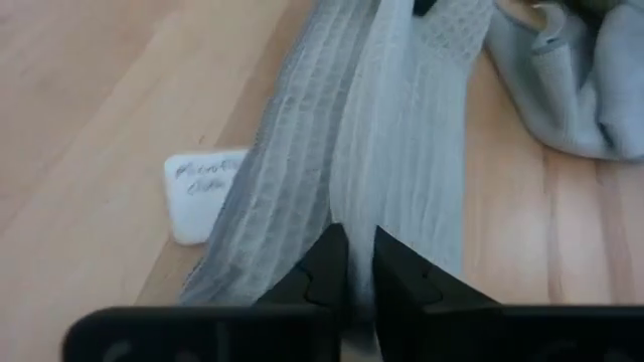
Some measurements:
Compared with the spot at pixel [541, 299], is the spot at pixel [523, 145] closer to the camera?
no
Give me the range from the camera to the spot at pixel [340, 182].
about 0.114 m
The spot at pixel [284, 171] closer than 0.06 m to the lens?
no
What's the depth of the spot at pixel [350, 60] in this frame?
about 0.152 m
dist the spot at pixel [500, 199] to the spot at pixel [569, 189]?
about 0.060 m
